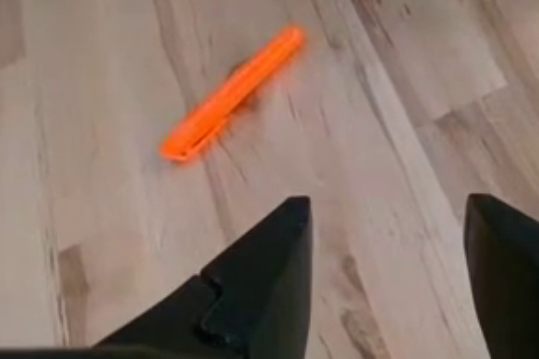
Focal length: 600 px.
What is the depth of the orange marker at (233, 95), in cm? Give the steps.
Actual span: about 8.6 cm
Edge pixels: (167, 158), (301, 32)
Apparent span = sqrt((301 - 167)^2 + (158 - 32)^2) = 184 px
Depth = focal length * actual span / apparent span = 600 * 8.6 / 184 = 28.0 cm
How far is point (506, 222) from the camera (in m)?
0.092
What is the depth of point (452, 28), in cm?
27.1
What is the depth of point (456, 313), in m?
0.222
